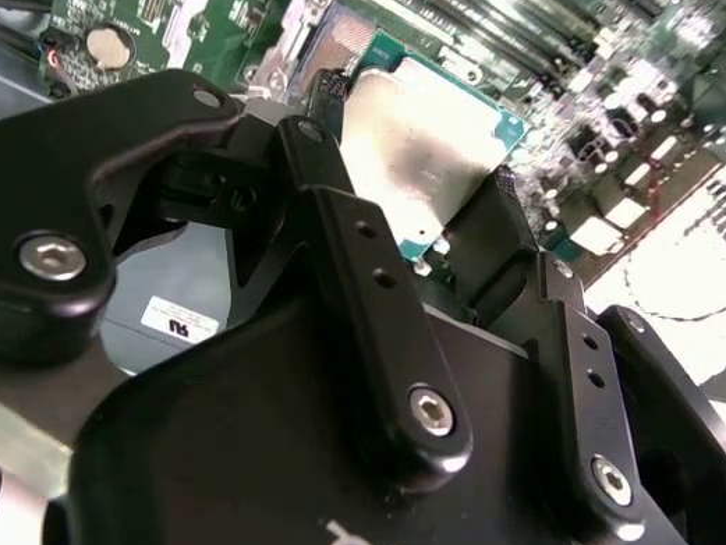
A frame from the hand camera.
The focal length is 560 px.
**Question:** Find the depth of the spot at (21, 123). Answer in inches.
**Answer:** 3.0 inches.

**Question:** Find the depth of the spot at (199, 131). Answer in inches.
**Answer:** 3.9 inches.

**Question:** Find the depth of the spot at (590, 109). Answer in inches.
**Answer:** 11.0 inches.

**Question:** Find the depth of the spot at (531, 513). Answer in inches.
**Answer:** 2.9 inches.

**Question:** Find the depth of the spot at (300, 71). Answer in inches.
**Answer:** 10.6 inches.

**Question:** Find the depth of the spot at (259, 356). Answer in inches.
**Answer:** 2.8 inches.

